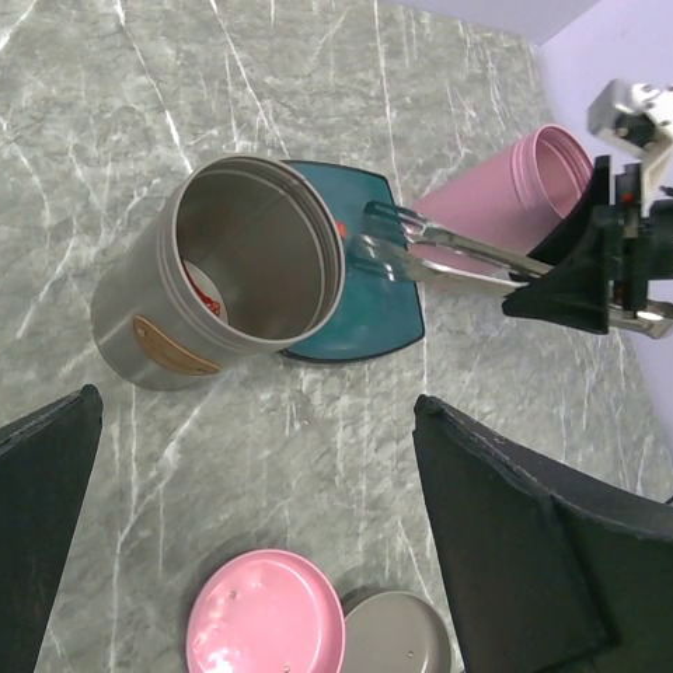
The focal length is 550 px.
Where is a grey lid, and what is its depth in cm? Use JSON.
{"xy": [396, 631], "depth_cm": 44.2}
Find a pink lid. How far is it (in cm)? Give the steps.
Pixel: (268, 616)
Edge pixels: (192, 611), (342, 611)
Span in pixels = 342 − 192 = 150 px
Physical span ≈ 10.7 cm
Depth = focal length × physical span ÷ span in pixels = 550 × 10.7 ÷ 150 = 39.2 cm
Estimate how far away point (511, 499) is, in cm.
8.7
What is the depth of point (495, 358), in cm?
61.1
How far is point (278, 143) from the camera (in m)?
0.515
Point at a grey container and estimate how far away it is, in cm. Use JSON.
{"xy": [253, 230], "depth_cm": 36.0}
